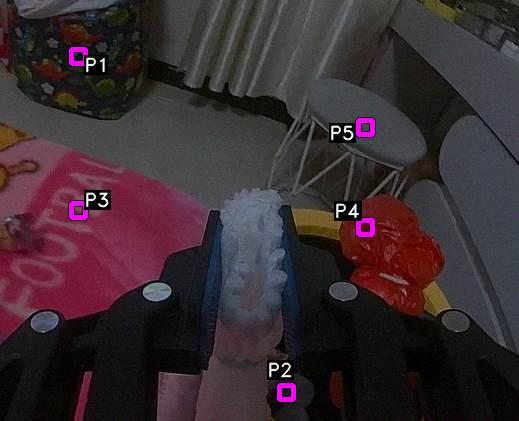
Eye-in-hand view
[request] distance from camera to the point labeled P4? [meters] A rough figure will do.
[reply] 0.23 m
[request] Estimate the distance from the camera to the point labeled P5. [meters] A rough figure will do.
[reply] 0.82 m
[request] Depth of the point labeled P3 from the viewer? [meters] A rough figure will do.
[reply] 0.31 m
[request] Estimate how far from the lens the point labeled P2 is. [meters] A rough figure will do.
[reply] 0.43 m
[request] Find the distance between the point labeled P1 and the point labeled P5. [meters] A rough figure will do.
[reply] 0.85 m
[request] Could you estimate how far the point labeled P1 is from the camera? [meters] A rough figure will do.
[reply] 0.93 m
